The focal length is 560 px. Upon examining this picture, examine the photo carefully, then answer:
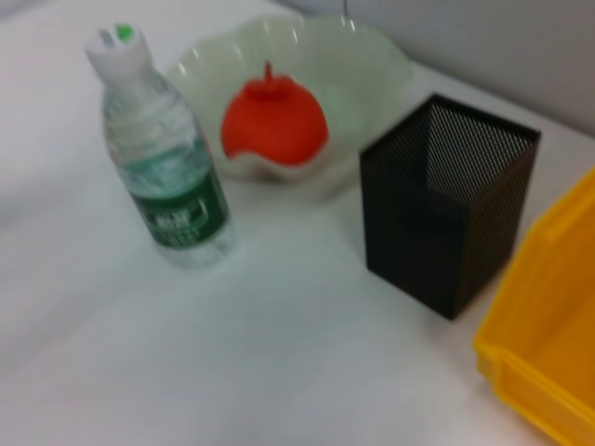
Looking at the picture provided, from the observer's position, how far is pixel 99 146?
1.777ft

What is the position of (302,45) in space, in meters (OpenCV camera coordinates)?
(-0.001, -0.174, 0.547)

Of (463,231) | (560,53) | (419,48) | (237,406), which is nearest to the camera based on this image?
(463,231)

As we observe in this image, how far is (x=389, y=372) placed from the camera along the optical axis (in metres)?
0.344

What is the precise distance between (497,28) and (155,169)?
32.1 centimetres

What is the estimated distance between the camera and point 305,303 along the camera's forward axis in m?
0.385

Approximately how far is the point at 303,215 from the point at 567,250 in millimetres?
213

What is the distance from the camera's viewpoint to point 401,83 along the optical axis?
0.462 metres

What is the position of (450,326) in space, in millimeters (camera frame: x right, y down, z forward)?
(93, 65, 359)

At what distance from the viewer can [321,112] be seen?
0.457 m

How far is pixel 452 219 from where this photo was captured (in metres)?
0.295

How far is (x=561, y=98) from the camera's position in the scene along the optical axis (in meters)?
0.471

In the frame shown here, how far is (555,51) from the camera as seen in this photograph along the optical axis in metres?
0.452

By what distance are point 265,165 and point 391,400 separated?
0.621 ft

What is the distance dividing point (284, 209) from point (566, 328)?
0.712 feet

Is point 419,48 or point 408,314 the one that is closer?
point 408,314

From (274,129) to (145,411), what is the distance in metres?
0.223

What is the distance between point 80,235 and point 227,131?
14.7cm

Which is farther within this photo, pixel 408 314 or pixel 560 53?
pixel 560 53

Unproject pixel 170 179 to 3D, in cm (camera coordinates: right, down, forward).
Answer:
(-8.3, -2.8, 35.2)

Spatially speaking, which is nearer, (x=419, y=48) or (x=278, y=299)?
(x=278, y=299)

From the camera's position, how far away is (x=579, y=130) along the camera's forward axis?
1.545 ft

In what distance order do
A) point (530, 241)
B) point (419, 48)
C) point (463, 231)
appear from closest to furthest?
point (530, 241) → point (463, 231) → point (419, 48)
